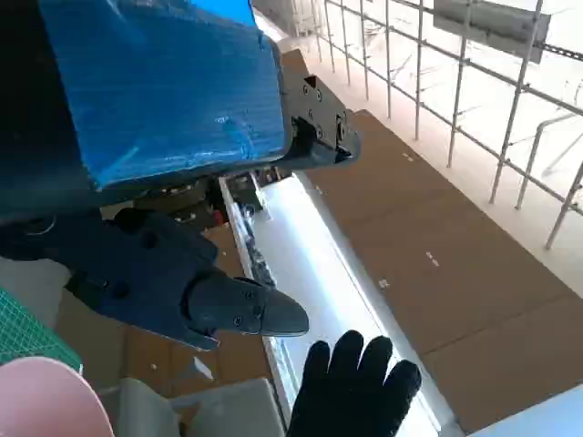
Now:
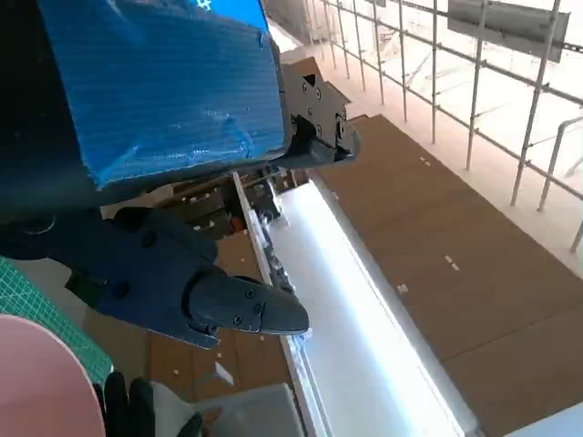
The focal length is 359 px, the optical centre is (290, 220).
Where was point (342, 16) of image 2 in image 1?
[329, 9]
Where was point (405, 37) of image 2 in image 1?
[391, 33]
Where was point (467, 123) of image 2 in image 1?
[450, 120]
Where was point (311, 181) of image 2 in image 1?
[294, 175]
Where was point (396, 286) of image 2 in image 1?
[378, 281]
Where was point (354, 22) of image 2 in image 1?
[341, 15]
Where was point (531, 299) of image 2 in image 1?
[508, 295]
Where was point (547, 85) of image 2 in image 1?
[528, 85]
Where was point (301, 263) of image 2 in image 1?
[283, 257]
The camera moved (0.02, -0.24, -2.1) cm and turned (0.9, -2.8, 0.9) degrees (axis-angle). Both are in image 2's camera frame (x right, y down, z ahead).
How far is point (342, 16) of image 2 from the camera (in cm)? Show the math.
In image 1: (329, 9)
Lens distortion: small
Without the rotation = (329, 9) rotated by (-0.9, 2.8, -0.9) degrees = (343, 15)
Shift in x = 343 − 342 = 1 px, too small to triangulate
Estimated depth ≈ 430.0 cm
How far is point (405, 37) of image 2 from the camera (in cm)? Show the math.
In image 1: (391, 33)
Lens distortion: small
Without the rotation = (391, 33) rotated by (-0.9, 2.8, -0.9) degrees = (406, 36)
Shift in x = 406 − 405 = 1 px, too small to triangulate
Estimated depth ≈ 339.1 cm
